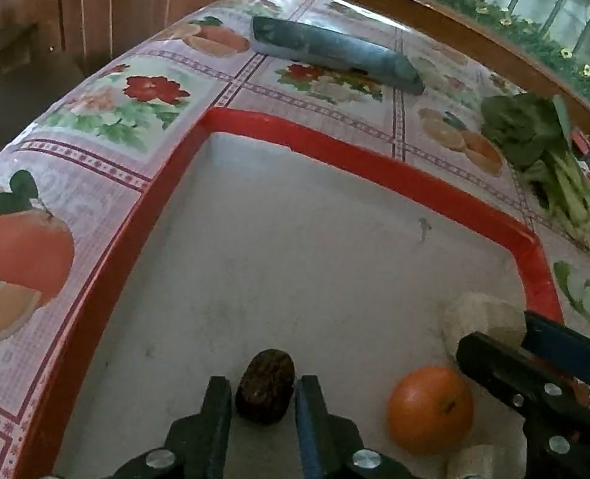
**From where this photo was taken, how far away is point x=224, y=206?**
17.0 centimeters

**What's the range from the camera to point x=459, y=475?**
10.8 centimeters

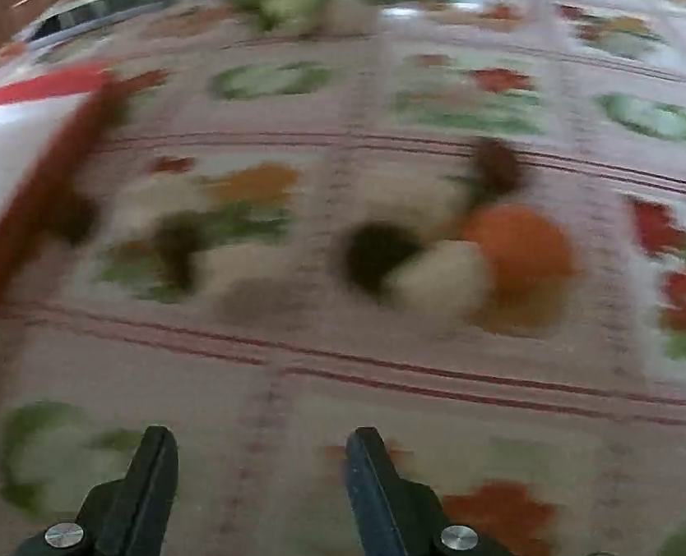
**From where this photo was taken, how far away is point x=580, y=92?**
26.8 centimeters

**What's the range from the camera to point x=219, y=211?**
22.6 centimeters

